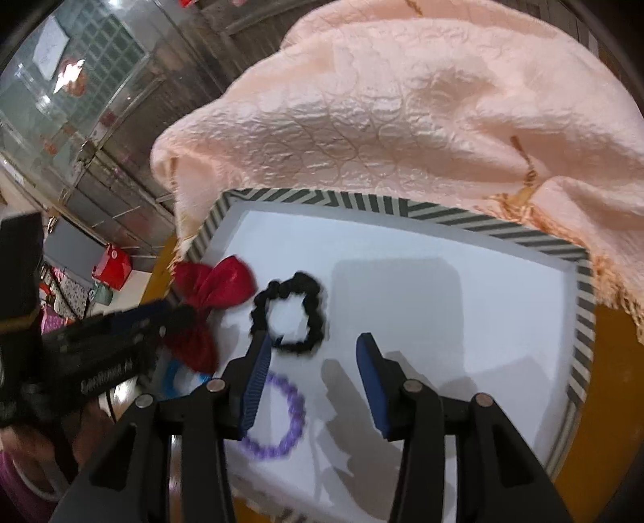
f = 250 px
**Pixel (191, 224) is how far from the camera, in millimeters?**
238 mm

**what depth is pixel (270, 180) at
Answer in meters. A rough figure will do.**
0.25 m

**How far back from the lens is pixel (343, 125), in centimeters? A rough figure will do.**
16 cm

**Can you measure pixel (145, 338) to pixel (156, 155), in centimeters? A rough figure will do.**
24 cm

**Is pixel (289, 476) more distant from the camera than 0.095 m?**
yes

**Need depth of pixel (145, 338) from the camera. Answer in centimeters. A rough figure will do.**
12 cm

